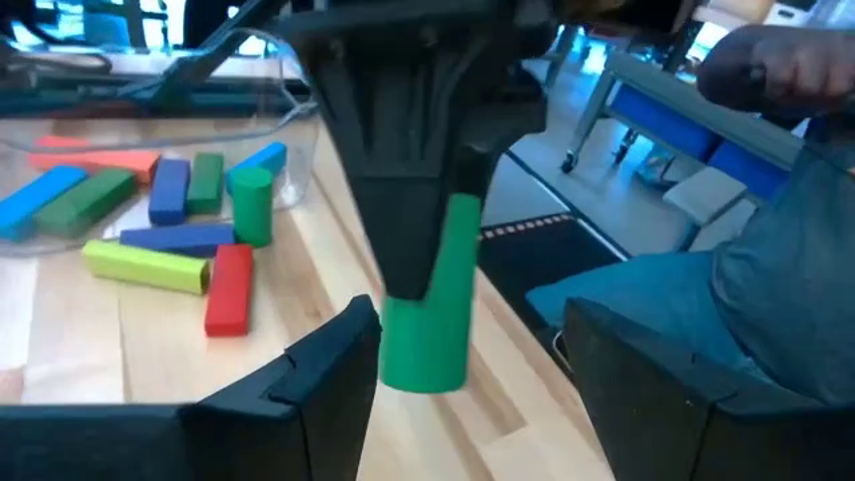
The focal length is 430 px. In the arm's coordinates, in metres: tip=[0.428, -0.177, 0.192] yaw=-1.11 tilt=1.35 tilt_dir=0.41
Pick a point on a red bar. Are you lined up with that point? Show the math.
Red bar: at (230, 293)
Going straight down, the gripper lands at: (446, 393)
Error right in the image ≈ -0.122 m
Error up in the image ≈ 0.145 m
Image right, in the arm's axes = (cos(yaw), sin(yaw)) = (cos(-1.11), sin(-1.11)) = (0.445, -0.896)
Image up, in the arm's axes = (-sin(yaw), cos(yaw)) = (0.896, 0.445)
Move = error right × image right + error up × image up = -0.122 × (0.445, -0.896) + 0.145 × (0.896, 0.445) = (0.076, 0.174) m
New position = tip + move = (0.428, -0.177) + (0.076, 0.174) = (0.504, -0.003) m
Distance to move = √(0.076² + 0.174²) = 0.190 m
Lined up (within 0.02 m)? 0.190 ≥ 0.02, so no
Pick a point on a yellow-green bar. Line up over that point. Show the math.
Yellow-green bar: at (123, 262)
Going straight down, the gripper lands at: (446, 393)
Error right in the image ≈ -0.192 m
Error up in the image ≈ 0.149 m
Image right, in the arm's axes = (cos(yaw), sin(yaw)) = (cos(-1.11), sin(-1.11)) = (0.445, -0.896)
Image up, in the arm's axes = (-sin(yaw), cos(yaw)) = (0.896, 0.445)
Move = error right × image right + error up × image up = -0.192 × (0.445, -0.896) + 0.149 × (0.896, 0.445) = (0.048, 0.238) m
New position = tip + move = (0.428, -0.177) + (0.048, 0.238) = (0.476, 0.061) m
Distance to move = √(0.048² + 0.238²) = 0.243 m
Lined up already (within 0.02 m)? 0.243 ≥ 0.02, so no
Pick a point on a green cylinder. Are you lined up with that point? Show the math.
Green cylinder: at (250, 178)
Going straight down, the gripper lands at: (446, 393)
Error right in the image ≈ -0.132 m
Error up in the image ≈ 0.215 m
Image right, in the arm's axes = (cos(yaw), sin(yaw)) = (cos(-1.11), sin(-1.11)) = (0.445, -0.896)
Image up, in the arm's axes = (-sin(yaw), cos(yaw)) = (0.896, 0.445)
Move = error right × image right + error up × image up = -0.132 × (0.445, -0.896) + 0.215 × (0.896, 0.445) = (0.134, 0.214) m
New position = tip + move = (0.428, -0.177) + (0.134, 0.214) = (0.562, 0.037) m
Distance to move = √(0.134² + 0.214²) = 0.252 m
Lined up (within 0.02 m)? 0.252 ≥ 0.02, so no
